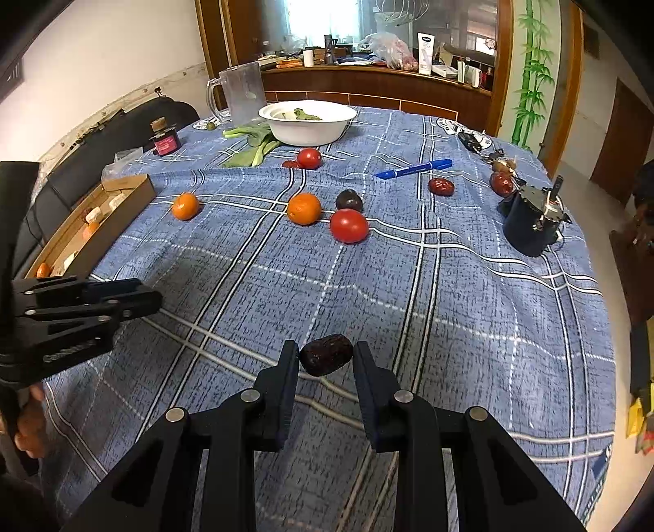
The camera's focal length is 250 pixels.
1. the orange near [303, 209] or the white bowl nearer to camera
The orange.
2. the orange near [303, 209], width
3.2 cm.
